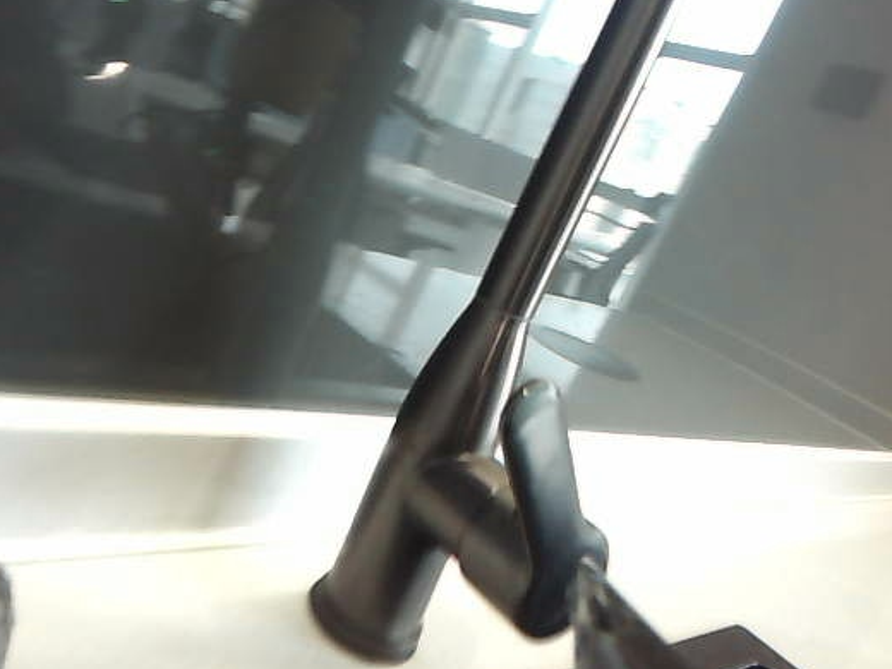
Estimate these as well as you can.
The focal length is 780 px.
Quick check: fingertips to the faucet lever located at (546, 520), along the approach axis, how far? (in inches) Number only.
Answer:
4
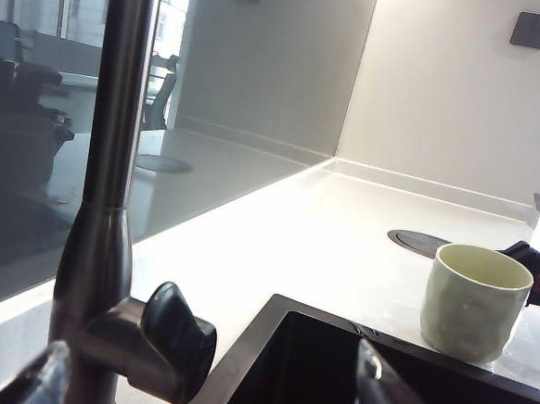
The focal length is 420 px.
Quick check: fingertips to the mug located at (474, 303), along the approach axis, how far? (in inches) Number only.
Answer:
10
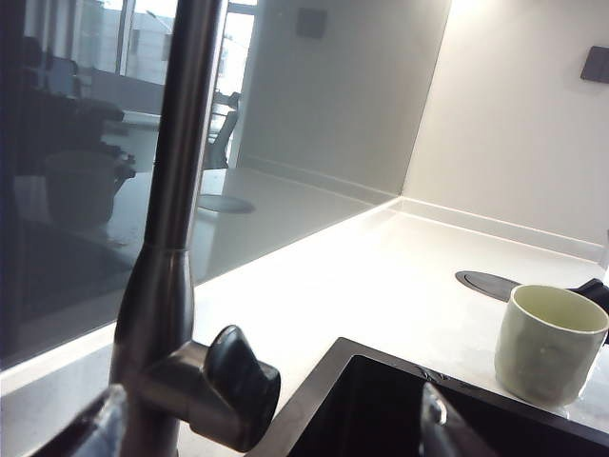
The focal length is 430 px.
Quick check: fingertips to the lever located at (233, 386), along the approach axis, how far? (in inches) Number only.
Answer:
2
